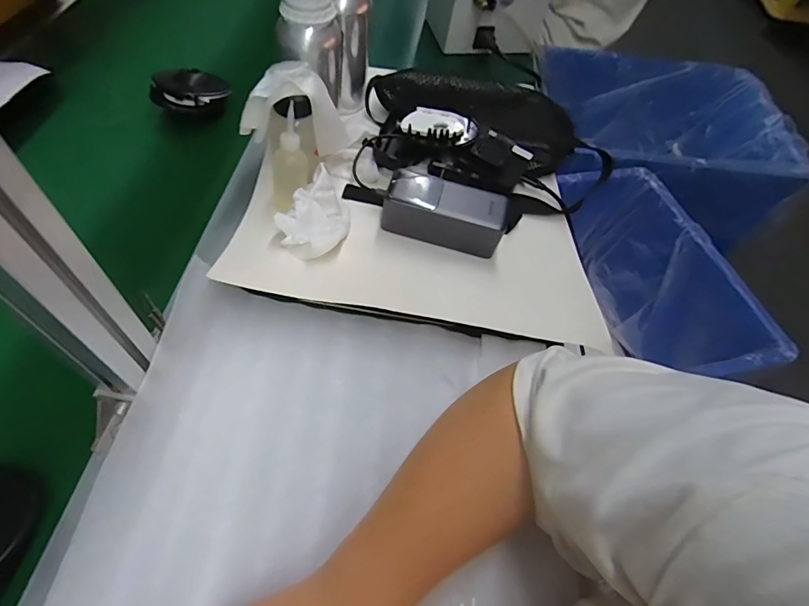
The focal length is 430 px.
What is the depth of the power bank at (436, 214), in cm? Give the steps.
Edge pixels: (385, 196), (504, 230)
Real span ≈ 13.6 cm
Span in the image = sqrt((504 - 385)^2 + (230 - 196)^2) = 124 px
Depth = focal length * real span / span in the image = 430 * 13.6 / 124 = 47.2 cm
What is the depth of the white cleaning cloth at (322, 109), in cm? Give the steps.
Edge pixels: (239, 127), (346, 128)
Real span ≈ 11.5 cm
Span in the image = sqrt((346 - 239)^2 + (128 - 127)^2) = 107 px
Depth = focal length * real span / span in the image = 430 * 11.5 / 107 = 46.2 cm
